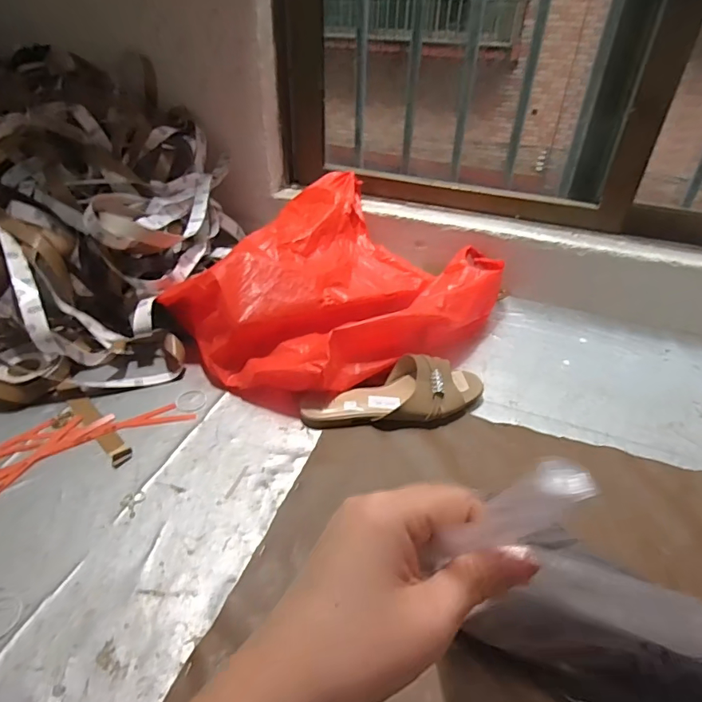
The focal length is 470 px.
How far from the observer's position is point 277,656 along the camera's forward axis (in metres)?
0.178

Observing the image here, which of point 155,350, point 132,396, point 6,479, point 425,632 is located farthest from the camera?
point 155,350

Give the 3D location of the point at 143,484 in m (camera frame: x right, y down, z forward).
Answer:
(-0.228, 0.147, 0.512)

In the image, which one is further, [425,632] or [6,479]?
[6,479]

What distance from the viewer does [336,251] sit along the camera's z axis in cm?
76.3

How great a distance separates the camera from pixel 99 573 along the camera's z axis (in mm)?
429

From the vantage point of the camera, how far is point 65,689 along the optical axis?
359mm

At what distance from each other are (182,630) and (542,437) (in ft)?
1.442

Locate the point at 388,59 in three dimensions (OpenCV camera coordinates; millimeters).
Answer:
(72, -565, 902)

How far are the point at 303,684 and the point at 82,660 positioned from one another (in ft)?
1.030

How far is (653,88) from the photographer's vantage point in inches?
26.27

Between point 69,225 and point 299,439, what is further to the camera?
point 69,225

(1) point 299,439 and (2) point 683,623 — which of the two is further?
(1) point 299,439

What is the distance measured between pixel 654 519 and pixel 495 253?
50.0cm

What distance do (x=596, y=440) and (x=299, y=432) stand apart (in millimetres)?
365

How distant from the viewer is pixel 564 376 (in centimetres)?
67.7

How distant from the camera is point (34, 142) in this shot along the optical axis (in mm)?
750

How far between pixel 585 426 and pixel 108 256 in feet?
2.331

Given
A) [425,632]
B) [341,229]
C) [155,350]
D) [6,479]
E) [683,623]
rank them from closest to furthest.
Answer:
[425,632]
[683,623]
[6,479]
[155,350]
[341,229]

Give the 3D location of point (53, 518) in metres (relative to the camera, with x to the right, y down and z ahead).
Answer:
(-0.301, 0.170, 0.472)

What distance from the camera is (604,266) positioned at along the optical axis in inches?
30.58

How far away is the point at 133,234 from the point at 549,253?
2.174 feet

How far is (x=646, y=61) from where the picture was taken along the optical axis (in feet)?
2.179
